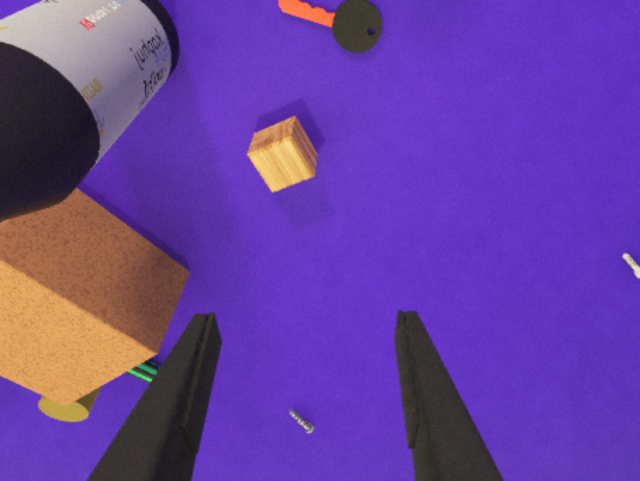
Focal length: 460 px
In the real scene, the box at (x=55, y=300) and the bolt at (x=635, y=266) are separated by 38.7 cm, point to point.
The distance from pixel (x=355, y=350) to the bottle at (x=24, y=111) is 32.7 cm.
The range from the camera to the bolt at (x=635, y=266) is 32.4 cm.
Relative to the camera, the block at (x=283, y=154) sits at a depth of 25.7 cm.
The actual distance between the key at (x=342, y=21) and the block at (x=283, y=154) is close to 7.5 cm.
From the lens, the key at (x=342, y=21) is about 23.3 cm away.
Of the box at (x=55, y=300) and the bottle at (x=24, y=111), the shallower in depth is the bottle.
A string stretched from pixel (x=450, y=7) to pixel (x=504, y=94) would measure 5.9 cm.
